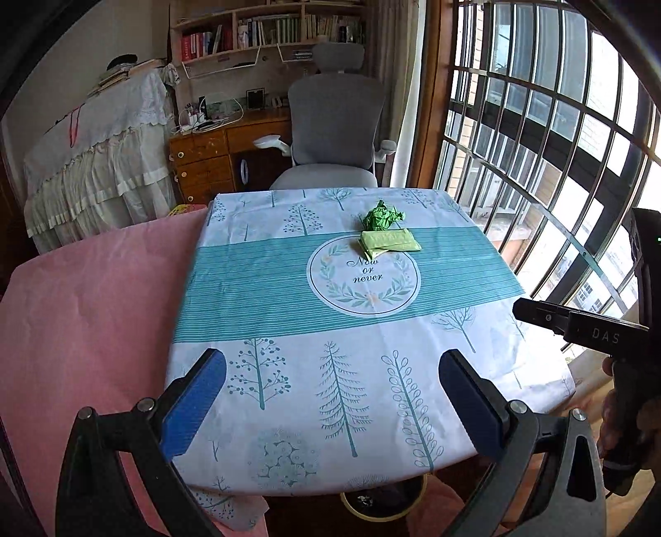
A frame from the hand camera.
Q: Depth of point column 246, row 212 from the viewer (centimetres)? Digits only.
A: 57.6
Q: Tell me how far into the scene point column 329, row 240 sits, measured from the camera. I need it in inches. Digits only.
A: 19.9
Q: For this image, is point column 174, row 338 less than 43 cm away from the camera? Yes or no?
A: Yes.
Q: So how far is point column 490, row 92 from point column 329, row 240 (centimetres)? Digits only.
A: 93.9
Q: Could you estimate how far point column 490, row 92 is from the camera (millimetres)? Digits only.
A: 650
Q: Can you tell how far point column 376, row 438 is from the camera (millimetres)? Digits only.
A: 256
